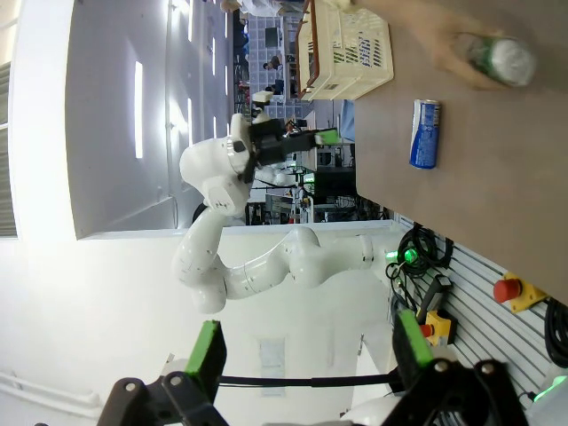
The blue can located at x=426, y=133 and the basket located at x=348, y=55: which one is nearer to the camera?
The blue can.
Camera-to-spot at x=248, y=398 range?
7.5 feet.
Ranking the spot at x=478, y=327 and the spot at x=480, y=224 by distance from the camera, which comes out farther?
The spot at x=478, y=327.
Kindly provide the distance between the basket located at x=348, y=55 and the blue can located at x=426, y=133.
1.1 feet.
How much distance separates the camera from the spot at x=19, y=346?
6.7 feet.
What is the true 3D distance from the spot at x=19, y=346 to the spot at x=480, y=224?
10.7 feet.
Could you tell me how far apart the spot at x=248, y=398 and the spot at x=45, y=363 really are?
5.9 feet.
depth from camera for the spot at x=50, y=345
6.7 feet.
